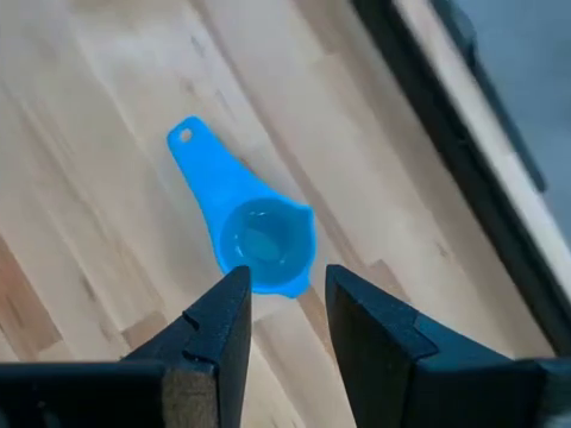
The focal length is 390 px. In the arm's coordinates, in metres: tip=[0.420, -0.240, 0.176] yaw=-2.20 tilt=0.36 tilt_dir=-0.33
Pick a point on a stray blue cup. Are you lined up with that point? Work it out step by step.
Stray blue cup: at (261, 225)
Where the gripper would land: (297, 239)
Error right in the picture ~ -0.024 m
Error up in the picture ~ 0.008 m
Picture right, in the arm's axes = (cos(yaw), sin(yaw)) = (cos(-2.20), sin(-2.20)) = (-0.589, -0.808)
Picture up, in the arm's axes = (-sin(yaw), cos(yaw)) = (0.808, -0.589)
Move = error right * picture right + error up * picture up = -0.024 * (-0.589, -0.808) + 0.008 * (0.808, -0.589) = (0.021, 0.015) m
Target = tip + move = (0.420, -0.240) + (0.021, 0.015) = (0.441, -0.225) m
Length of the move = sqrt(0.021**2 + 0.015**2) = 0.026 m
Lined up (within 0.02 m)? 0.026 >= 0.02, so no
